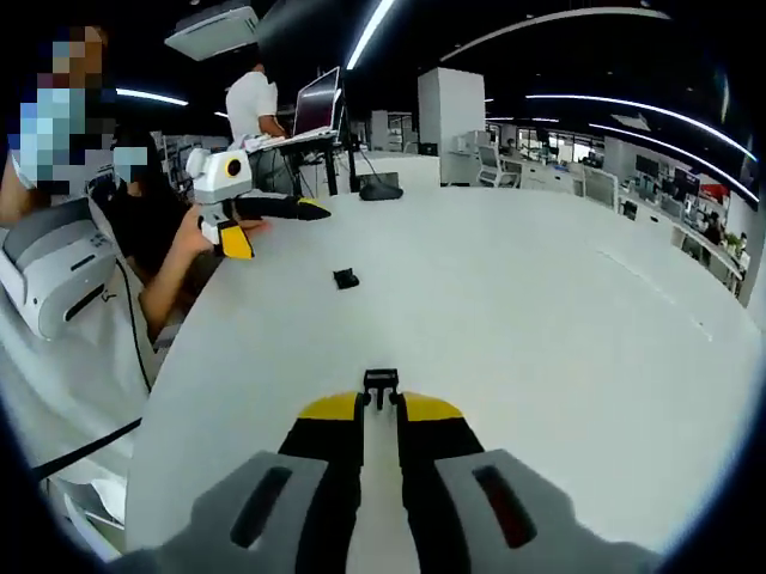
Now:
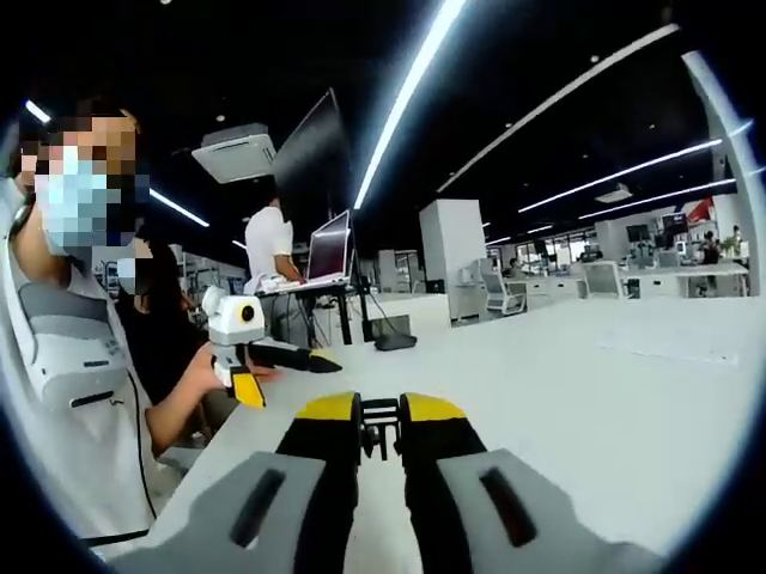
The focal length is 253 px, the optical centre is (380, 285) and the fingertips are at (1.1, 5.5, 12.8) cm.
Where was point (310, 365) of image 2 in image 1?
[298, 213]
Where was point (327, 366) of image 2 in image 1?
[315, 213]
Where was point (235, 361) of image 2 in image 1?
[222, 217]
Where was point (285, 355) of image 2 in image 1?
[273, 205]
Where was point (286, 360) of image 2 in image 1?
[274, 210]
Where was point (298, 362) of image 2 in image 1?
[286, 211]
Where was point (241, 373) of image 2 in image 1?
[228, 227]
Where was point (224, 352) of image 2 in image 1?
[211, 210]
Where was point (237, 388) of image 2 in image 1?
[225, 243]
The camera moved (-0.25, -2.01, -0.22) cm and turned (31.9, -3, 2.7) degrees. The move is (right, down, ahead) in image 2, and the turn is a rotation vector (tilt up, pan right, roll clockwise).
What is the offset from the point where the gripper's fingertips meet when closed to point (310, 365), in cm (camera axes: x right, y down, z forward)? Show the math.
In image 1: (298, 213)
Lens distortion: small
Corrected for the turn = (298, 213) rotated by (-31.9, 3, -2.7) degrees = (312, 361)
Disparity in y = 361 - 365 = -4 px, too small to triangulate
Depth ≈ 34.3 cm
Right of the camera ≈ -10.2 cm
Down from the camera ≈ 11.6 cm
Offset = (right, down, depth) - fingertips = (-10.2, 11.6, 34.3) - (1.1, 5.5, 12.8) = (-11.3, 6.1, 21.5) cm
Between the fingers? no
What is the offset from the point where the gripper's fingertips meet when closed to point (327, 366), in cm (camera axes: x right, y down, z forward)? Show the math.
In image 1: (315, 213)
Lens distortion: small
Corrected for the turn = (315, 213) rotated by (-31.9, 3, -2.7) degrees = (329, 360)
Disparity in y = 360 - 366 = -6 px, too small to triangulate
Depth ≈ 35.0 cm
Right of the camera ≈ -7.8 cm
Down from the camera ≈ 11.9 cm
Offset = (right, down, depth) - fingertips = (-7.8, 11.9, 35.0) - (1.1, 5.5, 12.8) = (-8.9, 6.4, 22.2) cm
Between the fingers? no
